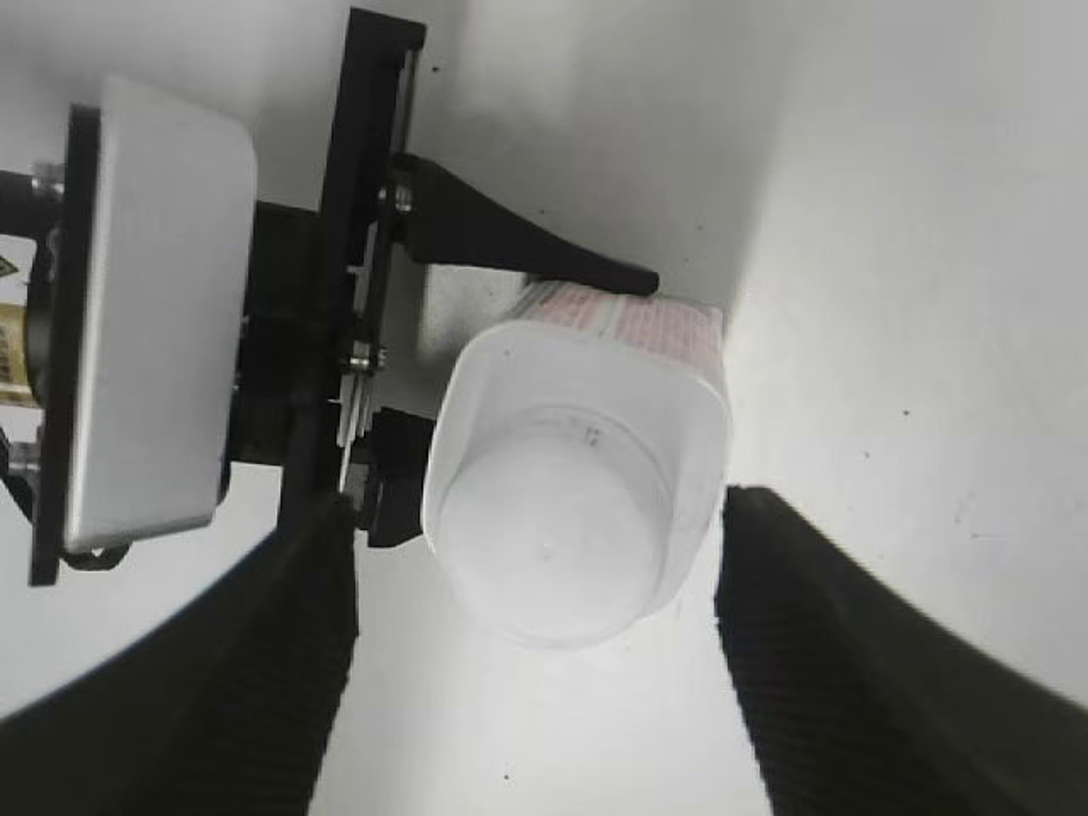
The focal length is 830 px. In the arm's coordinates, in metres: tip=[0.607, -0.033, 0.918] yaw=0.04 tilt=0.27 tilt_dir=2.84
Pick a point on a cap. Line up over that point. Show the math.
Cap: pixel (548, 536)
Where the gripper would land: (559, 510)
Gap right in the image ≈ -0.001 m
Gap up in the image ≈ -0.005 m
Image right, in the arm's axes = (cos(yaw), sin(yaw)) = (cos(0.04), sin(0.04)) = (0.999, 0.040)
Image up, in the arm's axes = (-sin(yaw), cos(yaw)) = (-0.040, 0.999)
Move = gap right · image right + gap up · image up = -0.001 · (0.999, 0.040) + (-0.005) · (-0.040, 0.999) = (-0.001, -0.005) m
New position = tip + move = (0.607, -0.033) + (-0.001, -0.005) = (0.606, -0.038) m
Length of the move = √((-0.001)² + (-0.005)²) = 0.005 m
Lined up to begin with (within 0.02 m)? 0.005 < 0.02, so yes
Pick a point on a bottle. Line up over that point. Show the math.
Bottle: pixel (680, 364)
Where the gripper would land: (559, 510)
Gap right in the image ≈ 0.016 m
Gap up in the image ≈ 0.013 m
Image right, in the arm's axes = (cos(yaw), sin(yaw)) = (cos(0.04), sin(0.04)) = (0.999, 0.040)
Image up, in the arm's axes = (-sin(yaw), cos(yaw)) = (-0.040, 0.999)
Move = gap right · image right + gap up · image up = 0.016 · (0.999, 0.040) + 0.013 · (-0.040, 0.999) = (0.015, 0.014) m
New position = tip + move = (0.607, -0.033) + (0.015, 0.014) = (0.622, -0.019) m
Length of the move = √(0.015² + 0.014²) = 0.021 m
Lined up to begin with (within 0.02 m)? 0.021 ≥ 0.02, so no
